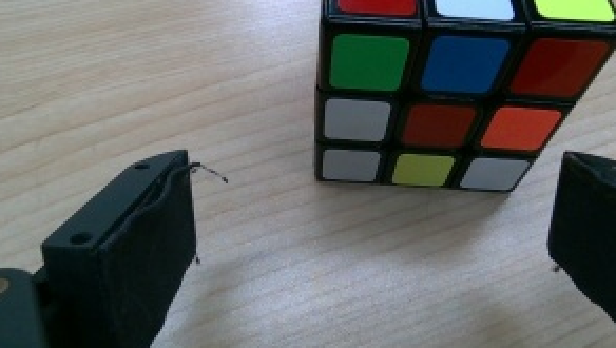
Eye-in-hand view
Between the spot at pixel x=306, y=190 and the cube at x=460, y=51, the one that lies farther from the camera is the spot at pixel x=306, y=190.
